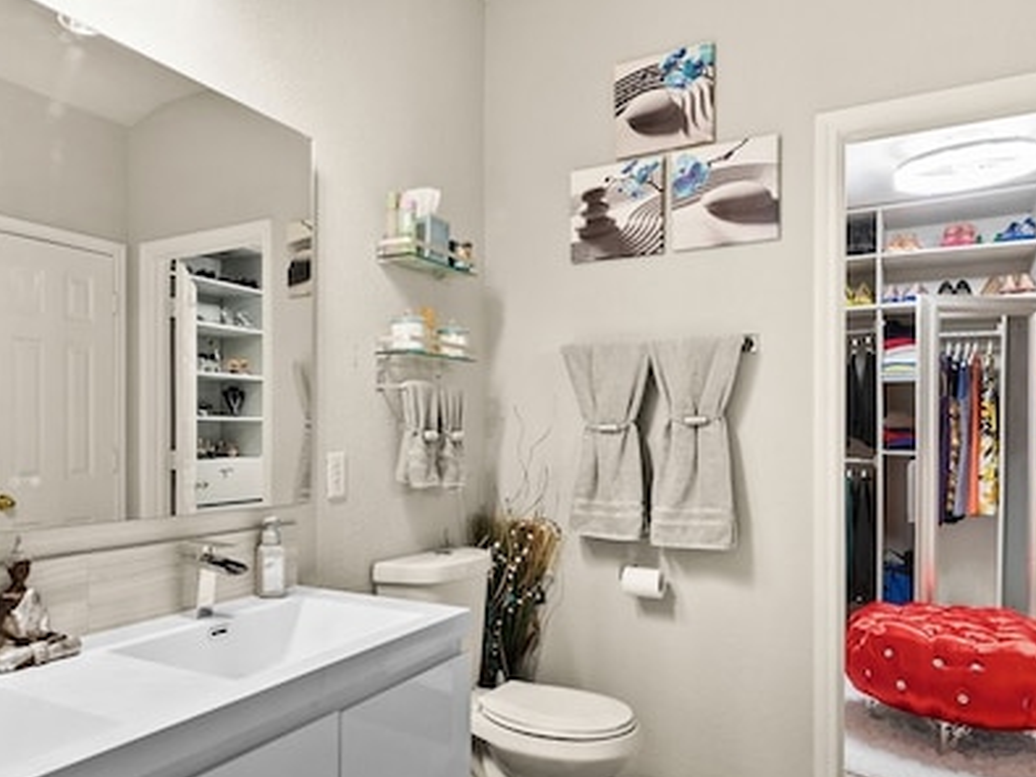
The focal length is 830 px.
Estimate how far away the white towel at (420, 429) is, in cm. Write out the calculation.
Opposite edges: (418, 380), (417, 490)
Actual span ≈ 32.5 cm
Span in pixels = √((418 − 417)² + (490 − 380)²) = 110 px
Distance from the camera = focal length × actual span ÷ span in pixels = 830 × 32.5 ÷ 110 = 245.2 cm
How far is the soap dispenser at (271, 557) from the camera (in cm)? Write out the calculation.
Opposite edges: (269, 516), (272, 597)
Actual span ≈ 19.0 cm
Span in pixels = √((272 − 269)² + (597 − 516)²) = 81 px
Distance from the camera = focal length × actual span ÷ span in pixels = 830 × 19.0 ÷ 81 = 194.7 cm
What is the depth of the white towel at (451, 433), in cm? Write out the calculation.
Opposite edges: (451, 388), (451, 490)
Actual span ≈ 32.2 cm
Span in pixels = 490 − 388 = 102 px
Distance from the camera = focal length × actual span ÷ span in pixels = 830 × 32.2 ÷ 102 = 262.0 cm
